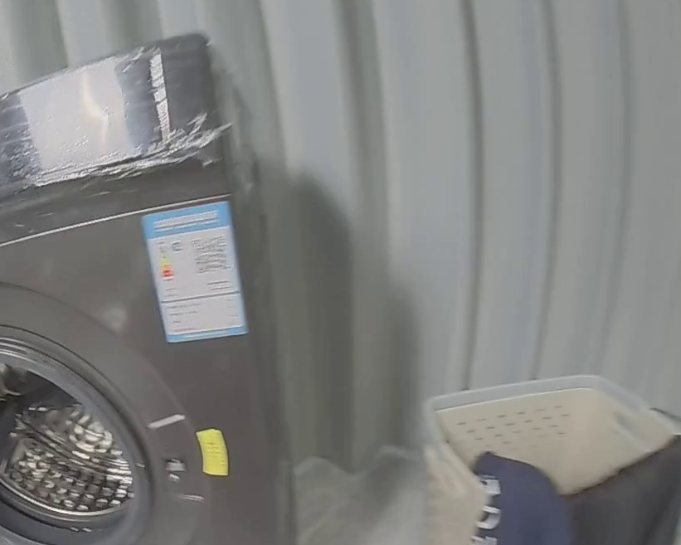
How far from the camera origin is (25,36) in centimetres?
69.4

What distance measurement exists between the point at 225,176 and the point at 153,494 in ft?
1.111

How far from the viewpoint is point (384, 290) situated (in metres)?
0.979

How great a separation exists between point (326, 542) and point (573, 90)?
1123mm

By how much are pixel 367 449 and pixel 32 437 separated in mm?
772

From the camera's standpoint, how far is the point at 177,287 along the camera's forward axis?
1.112 ft

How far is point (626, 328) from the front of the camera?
108.8 centimetres

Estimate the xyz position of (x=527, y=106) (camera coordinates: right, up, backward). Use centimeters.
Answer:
(38.5, 34.4, -88.4)

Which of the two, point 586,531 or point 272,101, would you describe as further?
point 272,101

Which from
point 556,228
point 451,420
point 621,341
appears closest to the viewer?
point 451,420

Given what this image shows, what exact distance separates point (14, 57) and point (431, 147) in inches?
33.09

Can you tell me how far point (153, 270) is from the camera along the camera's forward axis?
33.3cm

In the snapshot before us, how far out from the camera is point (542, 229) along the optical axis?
925 millimetres

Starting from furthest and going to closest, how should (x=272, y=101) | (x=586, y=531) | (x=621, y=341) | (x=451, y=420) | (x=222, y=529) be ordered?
(x=621, y=341) > (x=272, y=101) > (x=451, y=420) > (x=586, y=531) > (x=222, y=529)

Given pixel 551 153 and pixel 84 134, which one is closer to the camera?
pixel 84 134

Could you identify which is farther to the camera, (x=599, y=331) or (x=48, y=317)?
(x=599, y=331)

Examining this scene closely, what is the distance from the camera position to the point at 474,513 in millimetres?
504

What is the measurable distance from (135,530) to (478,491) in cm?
42.8

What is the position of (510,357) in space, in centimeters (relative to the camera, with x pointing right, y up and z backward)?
(40.9, -18.4, -101.7)

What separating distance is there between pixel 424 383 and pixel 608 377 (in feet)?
1.821

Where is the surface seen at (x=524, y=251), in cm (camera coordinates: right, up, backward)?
(40.0, 5.6, -95.6)

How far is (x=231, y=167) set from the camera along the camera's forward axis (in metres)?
0.333

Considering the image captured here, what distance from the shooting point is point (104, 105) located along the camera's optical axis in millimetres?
296
